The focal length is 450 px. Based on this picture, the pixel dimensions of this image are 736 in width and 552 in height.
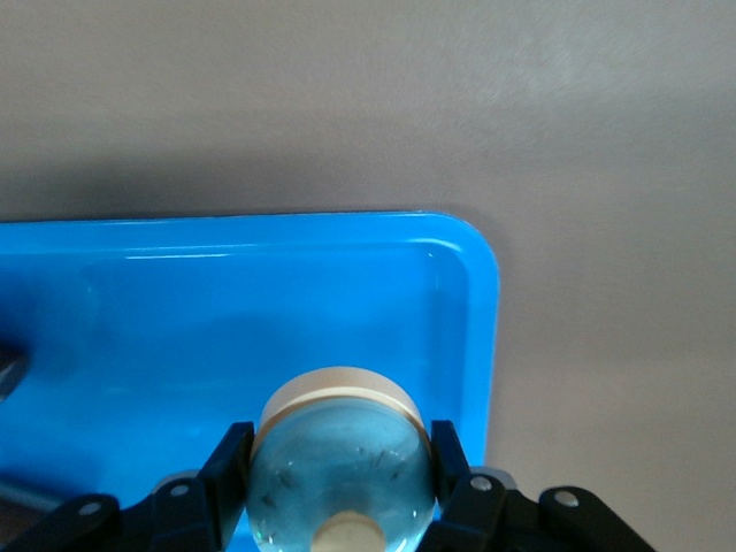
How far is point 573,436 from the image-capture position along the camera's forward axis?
278 mm

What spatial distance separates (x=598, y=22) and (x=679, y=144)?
75 mm

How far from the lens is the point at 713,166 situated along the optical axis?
0.228m

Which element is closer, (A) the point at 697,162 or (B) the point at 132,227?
(B) the point at 132,227

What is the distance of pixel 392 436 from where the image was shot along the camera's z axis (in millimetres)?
129

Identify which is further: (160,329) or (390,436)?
(160,329)

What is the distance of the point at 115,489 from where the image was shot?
273 mm

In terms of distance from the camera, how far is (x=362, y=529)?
0.115 meters

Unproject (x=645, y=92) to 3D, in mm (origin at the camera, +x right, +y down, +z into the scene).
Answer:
(134, -91, 215)

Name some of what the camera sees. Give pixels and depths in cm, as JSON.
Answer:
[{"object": "tray floor", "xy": [286, 309], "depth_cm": 23.9}]

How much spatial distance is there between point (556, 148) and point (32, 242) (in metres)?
0.246

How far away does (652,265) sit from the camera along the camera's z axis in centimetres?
24.4

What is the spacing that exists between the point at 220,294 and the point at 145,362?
6.1cm

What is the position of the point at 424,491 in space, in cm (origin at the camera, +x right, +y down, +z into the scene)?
(1.6, 6.3, 13.0)

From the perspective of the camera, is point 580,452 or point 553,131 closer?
point 553,131

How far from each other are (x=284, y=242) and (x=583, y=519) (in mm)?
150

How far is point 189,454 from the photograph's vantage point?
267mm

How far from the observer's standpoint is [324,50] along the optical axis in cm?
20.2
